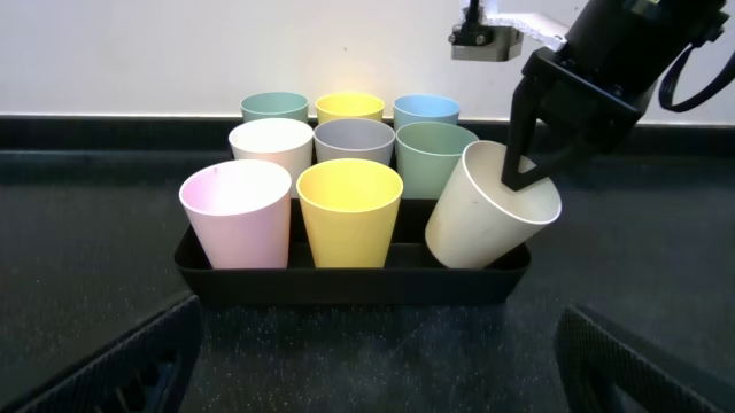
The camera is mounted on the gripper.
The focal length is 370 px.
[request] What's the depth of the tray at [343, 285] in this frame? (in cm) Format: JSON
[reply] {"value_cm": 26.2}
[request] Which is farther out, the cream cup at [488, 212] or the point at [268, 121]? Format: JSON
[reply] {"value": "point at [268, 121]"}
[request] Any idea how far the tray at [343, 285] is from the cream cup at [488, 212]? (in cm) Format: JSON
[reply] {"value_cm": 10.9}
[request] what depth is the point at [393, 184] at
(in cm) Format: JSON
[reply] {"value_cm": 27.2}
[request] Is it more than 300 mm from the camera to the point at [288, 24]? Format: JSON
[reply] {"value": true}
